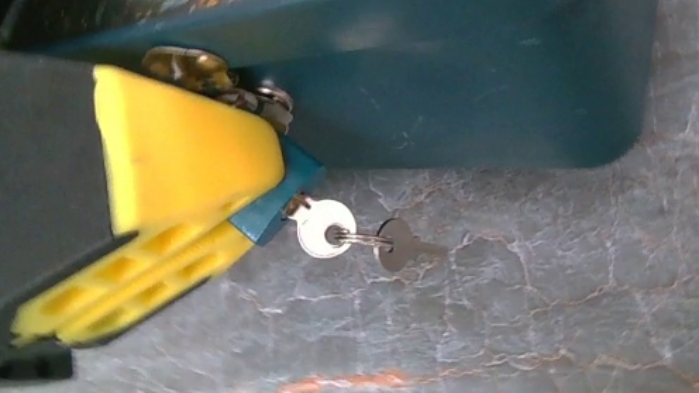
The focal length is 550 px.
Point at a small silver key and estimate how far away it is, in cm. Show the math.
Pixel: (407, 248)
Endpoints: (393, 270), (416, 236)
Span in pixels = sqrt((416 - 393)**2 + (270 - 236)**2) = 41 px
True span ~ 1.3 cm
Distance from the camera = focal length * true span / span in pixels = 550 * 1.3 / 41 = 17.4 cm
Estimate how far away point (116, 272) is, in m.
0.115
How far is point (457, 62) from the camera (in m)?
0.102
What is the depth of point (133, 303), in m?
0.134
